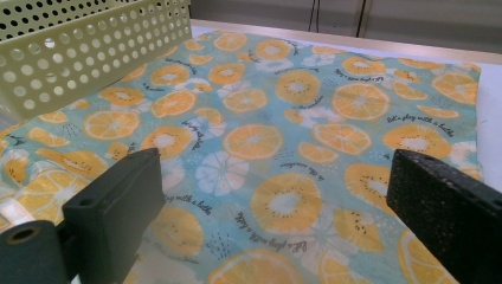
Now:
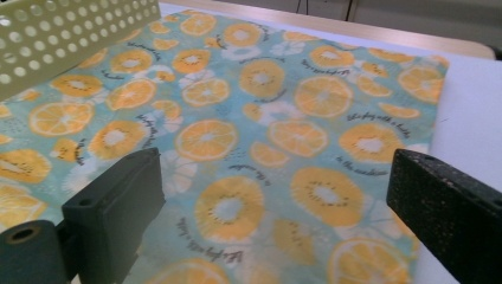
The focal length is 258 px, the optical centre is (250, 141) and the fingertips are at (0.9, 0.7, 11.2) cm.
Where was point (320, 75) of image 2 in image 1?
[355, 82]
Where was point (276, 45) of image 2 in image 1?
[307, 58]
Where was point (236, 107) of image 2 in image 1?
[276, 112]
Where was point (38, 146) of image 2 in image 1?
[93, 148]
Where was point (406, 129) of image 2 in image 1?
[449, 129]
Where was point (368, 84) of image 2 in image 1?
[404, 89]
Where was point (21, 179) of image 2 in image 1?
[85, 175]
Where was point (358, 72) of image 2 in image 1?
[391, 79]
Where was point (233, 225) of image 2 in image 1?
[292, 217]
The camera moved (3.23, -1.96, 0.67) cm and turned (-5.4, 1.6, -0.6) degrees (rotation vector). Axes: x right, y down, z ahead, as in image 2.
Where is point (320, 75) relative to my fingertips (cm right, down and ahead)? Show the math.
Match in image 1: (355, 82)
Lens distortion: small
Without the rotation = (355, 82) rotated by (5.4, -1.6, 0.6) degrees = (350, 58)
Shift in x = 350 - 320 = 30 px
Pixels from centre = 350 - 250 = 100 px
Depth = (focal length * move right - pixels from centre * move ahead) / shift = (258 * 3.23 - 100 * 0.67) / 30 = (833.34 - 67) / 30 = 766.34 / 30 = 25.5 cm
Right of the camera = (x - centre x) * depth / focal length = (320 - 250) * 25.5 / 258 = 6.9 cm
Down from the camera = (y - centre y) * depth / focal length = (75 - 141) * 25.5 / 258 = -6.5 cm
Offset = (right, down, depth) - fingertips = (6.9, -6.5, 25.5) - (0.9, 0.7, 11.2) = (6.0, -7.2, 14.3) cm
Between the fingers? no
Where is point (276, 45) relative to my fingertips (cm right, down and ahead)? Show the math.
Match in image 1: (307, 58)
Lens distortion: small
Without the rotation = (307, 58) rotated by (5.4, -1.6, 0.6) degrees = (302, 31)
Shift in x = 302 - 276 = 26 px
Pixels from centre = 302 - 250 = 52 px
Depth = (focal length * move right - pixels from centre * move ahead) / shift = (258 * 3.23 - 52 * 0.67) / 26 = (833.34 - 34.84) / 26 = 798.5 / 26 = 30.7 cm
Right of the camera = (x - centre x) * depth / focal length = (276 - 250) * 30.7 / 258 = 3.1 cm
Down from the camera = (y - centre y) * depth / focal length = (45 - 141) * 30.7 / 258 = -11.4 cm
Offset = (right, down, depth) - fingertips = (3.1, -11.4, 30.7) - (0.9, 0.7, 11.2) = (2.2, -12.1, 19.5) cm
Between the fingers? no
